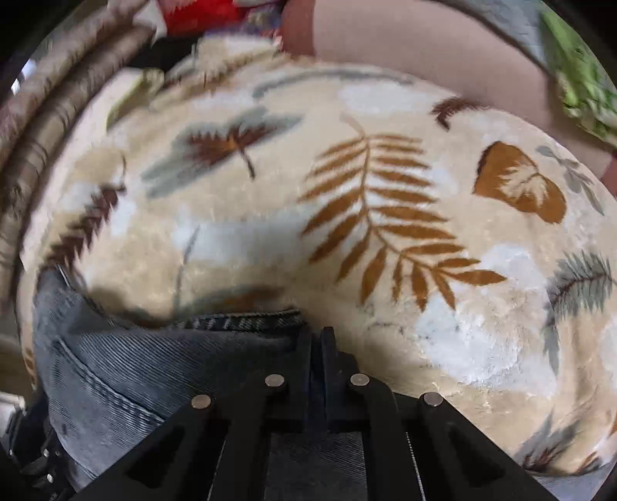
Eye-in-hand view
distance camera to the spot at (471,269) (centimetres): 12.8
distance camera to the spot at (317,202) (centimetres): 15.5
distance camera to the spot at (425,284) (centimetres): 12.7
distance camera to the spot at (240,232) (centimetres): 14.9
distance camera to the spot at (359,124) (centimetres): 18.8
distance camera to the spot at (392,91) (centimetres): 21.9
